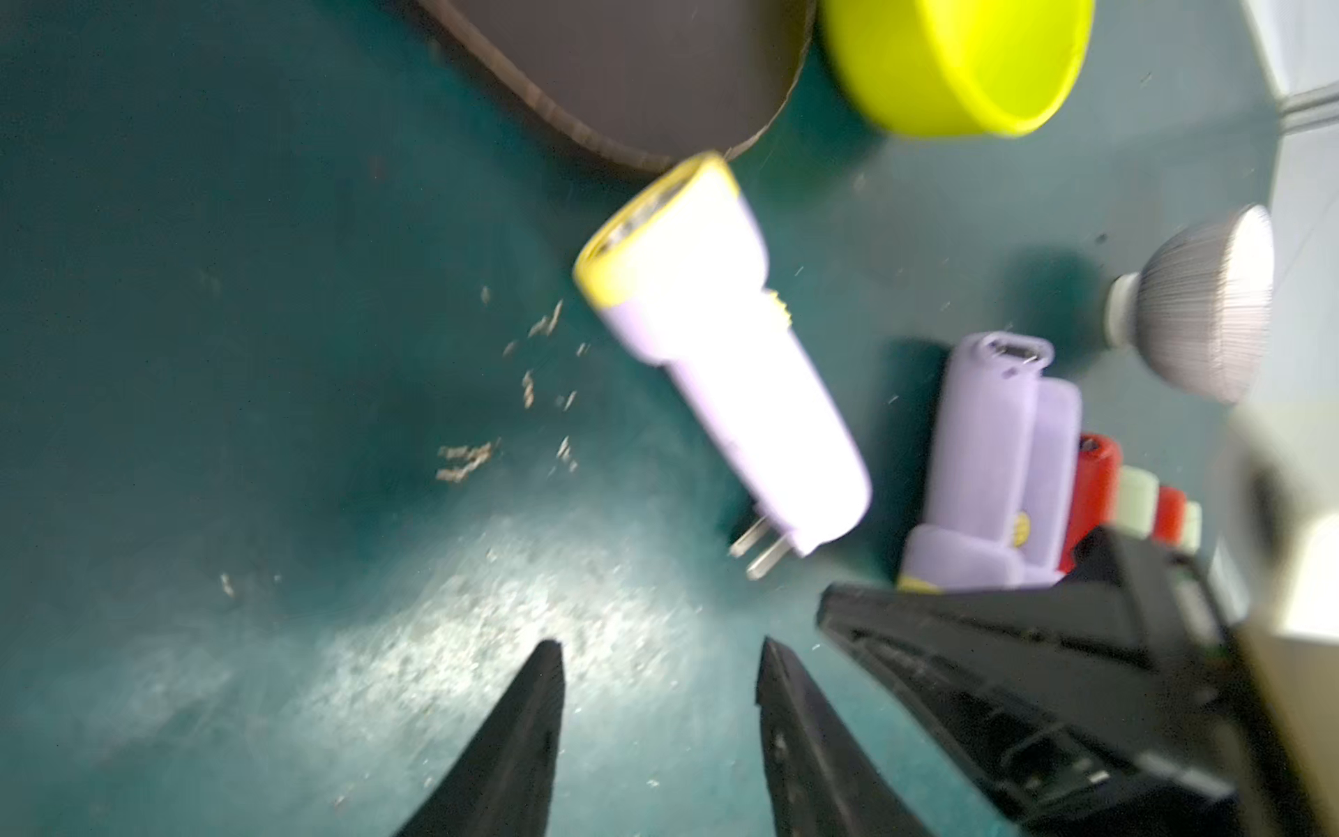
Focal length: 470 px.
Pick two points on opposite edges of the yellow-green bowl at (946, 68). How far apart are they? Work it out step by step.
Real size ≈ 9.3 cm
Edges: (835, 68), (1079, 68)
Size in the image = 1079 − 835 = 244 px
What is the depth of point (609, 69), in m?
0.121
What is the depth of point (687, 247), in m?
0.112
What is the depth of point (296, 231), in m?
0.105
